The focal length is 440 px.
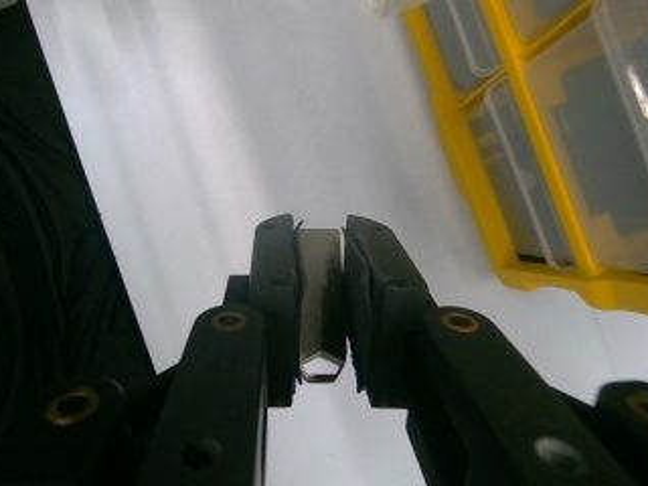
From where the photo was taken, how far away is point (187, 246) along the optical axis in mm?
347

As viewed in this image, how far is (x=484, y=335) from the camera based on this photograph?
7.1 cm

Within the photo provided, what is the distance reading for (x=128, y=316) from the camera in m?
0.42

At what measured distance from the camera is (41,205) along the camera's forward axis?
0.40 meters

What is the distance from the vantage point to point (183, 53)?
1.129 feet

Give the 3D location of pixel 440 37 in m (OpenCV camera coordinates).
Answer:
(0.081, -0.144, 0.315)

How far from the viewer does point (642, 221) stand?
0.20 m

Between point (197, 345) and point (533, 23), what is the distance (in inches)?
9.17

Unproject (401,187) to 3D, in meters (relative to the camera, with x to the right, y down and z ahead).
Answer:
(0.061, -0.044, 0.355)

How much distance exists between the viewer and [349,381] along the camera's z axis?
13.96 inches

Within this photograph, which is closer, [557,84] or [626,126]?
[626,126]

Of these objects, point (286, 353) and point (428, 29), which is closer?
point (286, 353)

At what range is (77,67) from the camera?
13.33 inches

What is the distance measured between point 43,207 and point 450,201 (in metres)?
0.37

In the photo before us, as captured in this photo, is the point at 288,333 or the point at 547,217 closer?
the point at 288,333

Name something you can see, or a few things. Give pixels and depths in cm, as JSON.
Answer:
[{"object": "bar", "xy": [322, 302], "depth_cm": 9.6}, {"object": "organizer", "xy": [505, 244], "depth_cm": 33.2}]

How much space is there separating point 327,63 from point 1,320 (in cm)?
34.9

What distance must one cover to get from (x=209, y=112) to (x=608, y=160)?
0.879 feet
